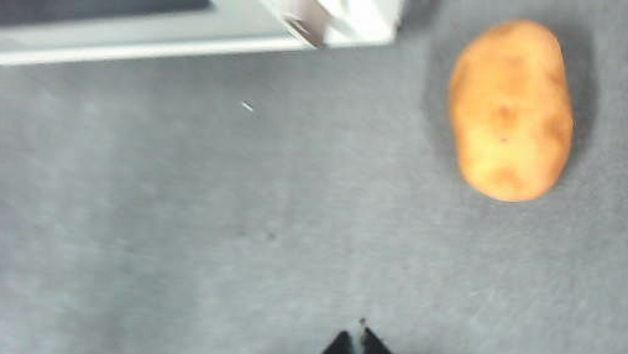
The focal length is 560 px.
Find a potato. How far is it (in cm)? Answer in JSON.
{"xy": [512, 116], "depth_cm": 27.5}
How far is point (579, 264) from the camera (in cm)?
30.3
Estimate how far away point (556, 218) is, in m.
0.311
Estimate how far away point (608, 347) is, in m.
0.291
